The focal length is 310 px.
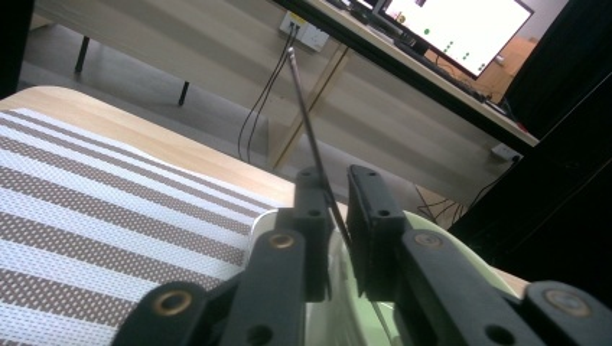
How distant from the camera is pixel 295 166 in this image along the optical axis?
62.12 inches

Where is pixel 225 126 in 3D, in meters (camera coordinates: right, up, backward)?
(-0.398, 0.232, -1.547)

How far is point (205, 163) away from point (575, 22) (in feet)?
7.114

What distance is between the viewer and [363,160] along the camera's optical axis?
1537mm

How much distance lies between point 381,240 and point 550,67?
7.138 ft

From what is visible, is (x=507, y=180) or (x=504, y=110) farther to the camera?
(x=504, y=110)

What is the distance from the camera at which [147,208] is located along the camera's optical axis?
0.552ft

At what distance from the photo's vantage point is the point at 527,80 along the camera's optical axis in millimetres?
1799

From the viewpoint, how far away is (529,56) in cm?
182.1

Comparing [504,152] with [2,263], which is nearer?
[2,263]

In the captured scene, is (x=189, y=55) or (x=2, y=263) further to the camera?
(x=189, y=55)

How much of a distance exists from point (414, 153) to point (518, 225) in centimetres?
53.3

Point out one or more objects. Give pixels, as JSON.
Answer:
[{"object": "spoon handle", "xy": [306, 123]}]

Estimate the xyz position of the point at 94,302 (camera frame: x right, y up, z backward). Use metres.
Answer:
(-0.085, -0.052, -0.124)

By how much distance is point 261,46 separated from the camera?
1132mm

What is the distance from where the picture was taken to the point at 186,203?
18.6 centimetres

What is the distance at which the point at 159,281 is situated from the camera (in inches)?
5.64

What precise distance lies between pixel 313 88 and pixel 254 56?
0.270 metres
